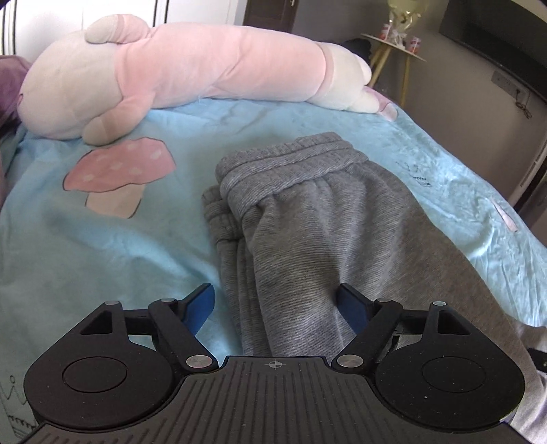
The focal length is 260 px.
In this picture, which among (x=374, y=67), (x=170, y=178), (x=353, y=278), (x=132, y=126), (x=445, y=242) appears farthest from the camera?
(x=374, y=67)

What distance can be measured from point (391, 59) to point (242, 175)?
6.381 feet

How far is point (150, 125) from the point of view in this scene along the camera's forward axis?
11.53 inches

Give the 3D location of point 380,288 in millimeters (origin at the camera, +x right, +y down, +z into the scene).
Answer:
(71, 42, 160)

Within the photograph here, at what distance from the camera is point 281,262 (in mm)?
136

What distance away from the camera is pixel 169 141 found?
0.898 ft

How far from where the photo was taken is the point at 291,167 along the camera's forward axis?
0.177m

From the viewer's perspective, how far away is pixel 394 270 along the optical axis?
0.554 ft

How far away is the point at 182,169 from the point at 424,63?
1872 mm

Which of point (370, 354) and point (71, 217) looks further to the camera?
point (71, 217)

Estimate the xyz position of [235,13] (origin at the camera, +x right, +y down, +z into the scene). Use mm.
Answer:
(-222, -1179, 1046)

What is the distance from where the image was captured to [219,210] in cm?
18.2

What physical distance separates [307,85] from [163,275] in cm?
38.5

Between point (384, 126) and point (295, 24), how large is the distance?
2289 mm

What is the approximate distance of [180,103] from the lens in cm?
33.5

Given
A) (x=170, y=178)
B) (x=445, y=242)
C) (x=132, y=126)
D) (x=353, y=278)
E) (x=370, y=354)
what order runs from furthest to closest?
1. (x=132, y=126)
2. (x=170, y=178)
3. (x=445, y=242)
4. (x=353, y=278)
5. (x=370, y=354)

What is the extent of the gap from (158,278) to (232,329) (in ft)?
0.203

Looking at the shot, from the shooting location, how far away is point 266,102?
40.2cm

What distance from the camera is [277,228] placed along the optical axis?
0.149 m

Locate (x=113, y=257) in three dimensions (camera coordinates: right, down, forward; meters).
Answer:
(-0.120, 0.023, 0.162)

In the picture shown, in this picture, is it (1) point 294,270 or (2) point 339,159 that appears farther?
(2) point 339,159

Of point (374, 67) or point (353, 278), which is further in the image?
point (374, 67)

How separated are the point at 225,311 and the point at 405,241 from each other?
142mm
